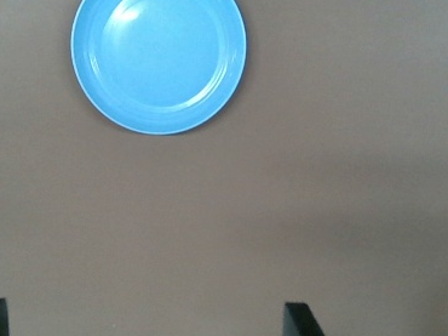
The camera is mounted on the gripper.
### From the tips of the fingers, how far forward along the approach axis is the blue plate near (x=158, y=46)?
Approximately 40.1 cm

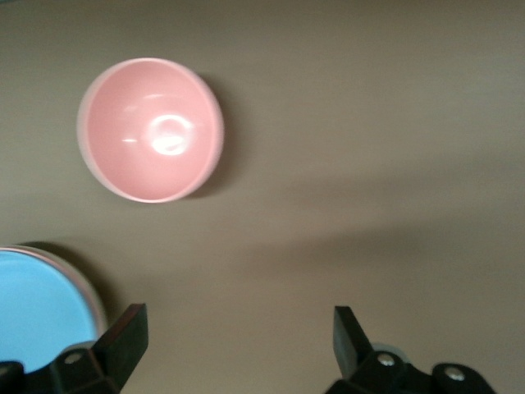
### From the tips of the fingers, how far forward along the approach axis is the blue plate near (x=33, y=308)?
Approximately 20.6 cm

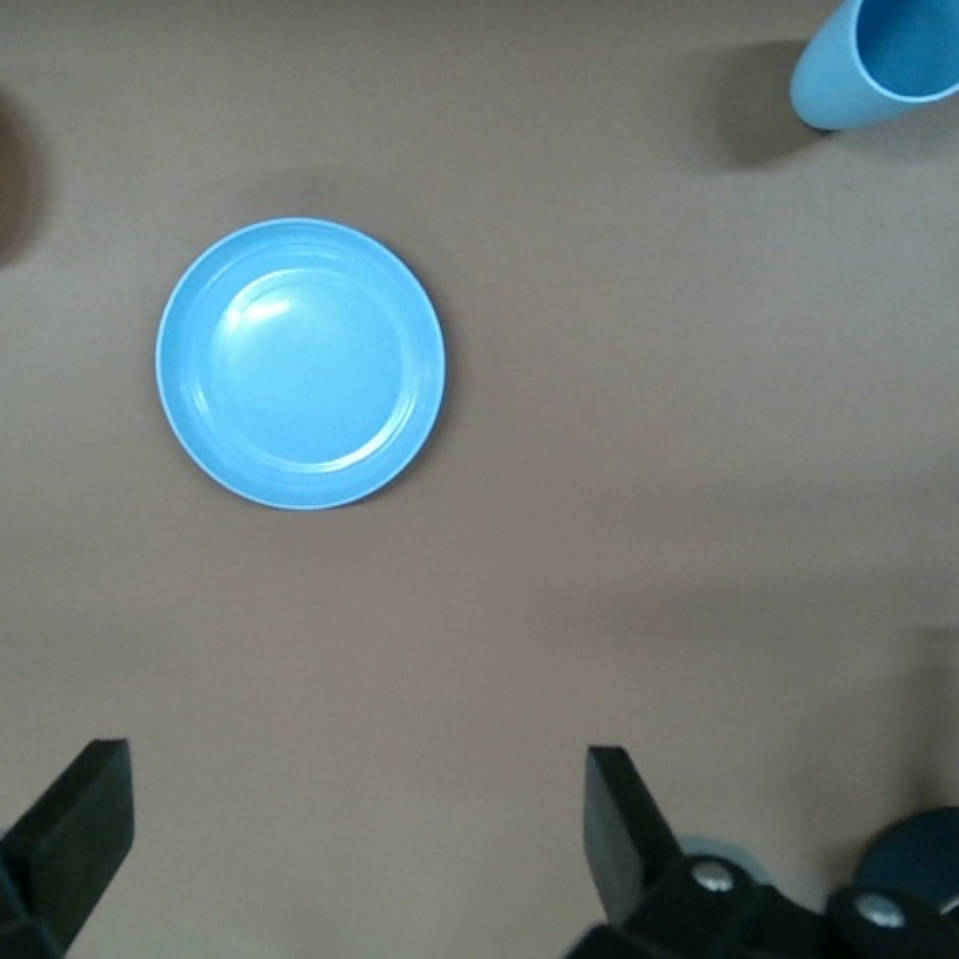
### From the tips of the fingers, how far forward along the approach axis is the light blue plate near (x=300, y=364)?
Approximately 39.9 cm

